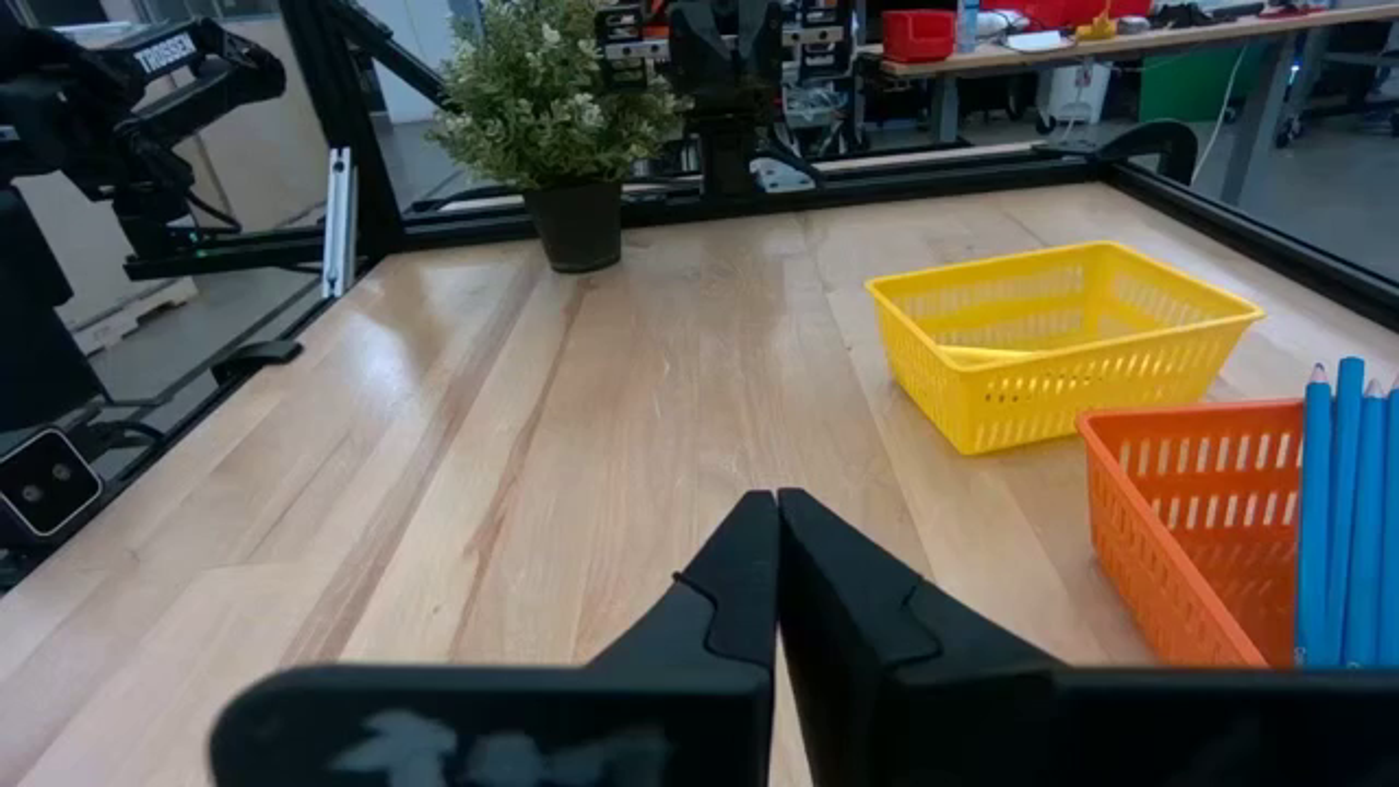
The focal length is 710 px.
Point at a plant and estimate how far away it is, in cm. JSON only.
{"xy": [547, 132], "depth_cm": 51.6}
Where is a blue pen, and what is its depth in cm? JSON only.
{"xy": [1367, 538], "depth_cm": 21.8}
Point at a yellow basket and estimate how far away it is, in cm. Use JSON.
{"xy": [1076, 361], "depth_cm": 31.0}
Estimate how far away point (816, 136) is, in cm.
239.9
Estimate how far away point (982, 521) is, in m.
0.301
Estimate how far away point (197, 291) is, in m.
3.456
